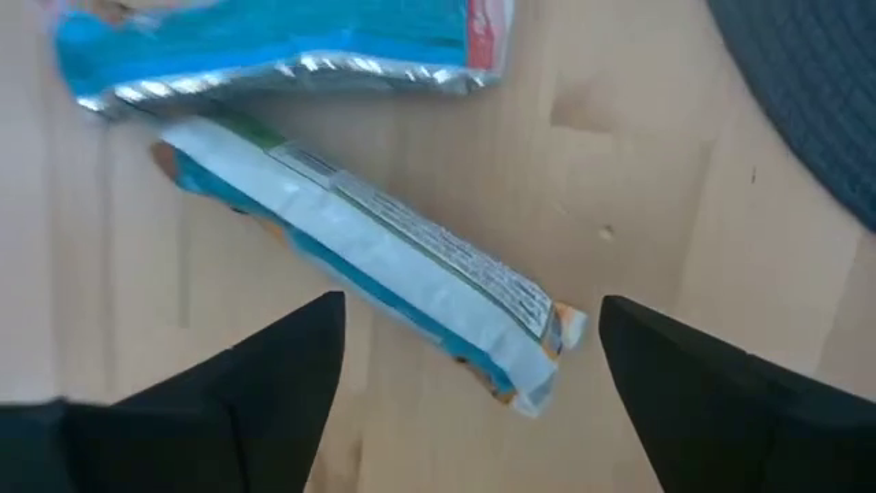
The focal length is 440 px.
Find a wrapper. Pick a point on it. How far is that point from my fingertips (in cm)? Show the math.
Where the fingertips would meet: at (480, 320), depth ≈ 10.9 cm
Wrapper: at (472, 306), depth ≈ 11.8 cm
Ahead = object depth − fingertip depth = 11.8 − 10.9 = 0.9 cm
Right of the fingertips ≈ -0.1 cm
Down from the fingertips ≈ -0.2 cm
Total distance = √(ahead² + right² + down²) = √(0.9² + (-0.1)² + (-0.2)²) = 0.9 cm
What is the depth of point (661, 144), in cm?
13.0
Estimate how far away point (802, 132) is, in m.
0.124
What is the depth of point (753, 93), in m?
0.125
